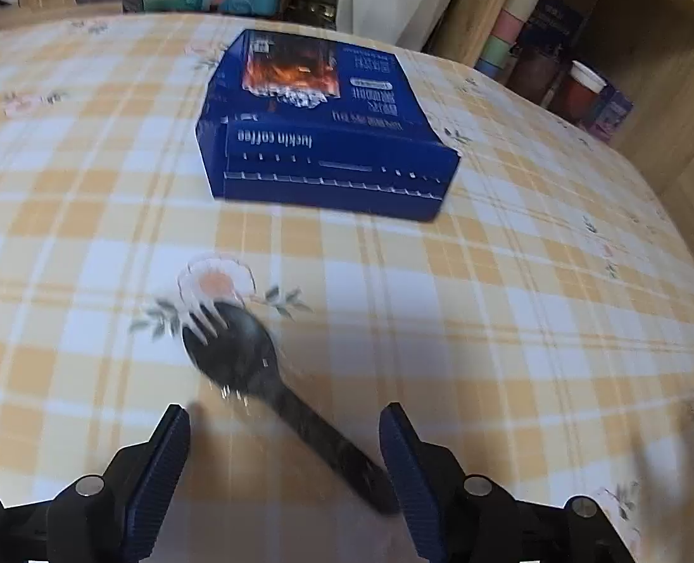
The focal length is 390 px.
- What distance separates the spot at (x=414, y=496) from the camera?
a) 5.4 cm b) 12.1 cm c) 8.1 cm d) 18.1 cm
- c
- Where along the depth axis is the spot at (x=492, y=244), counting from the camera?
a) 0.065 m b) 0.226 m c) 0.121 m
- b
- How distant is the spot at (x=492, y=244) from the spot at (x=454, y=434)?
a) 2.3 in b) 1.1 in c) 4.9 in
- c
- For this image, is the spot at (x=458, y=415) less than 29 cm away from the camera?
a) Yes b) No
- a
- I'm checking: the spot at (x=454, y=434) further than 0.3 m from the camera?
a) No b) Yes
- a
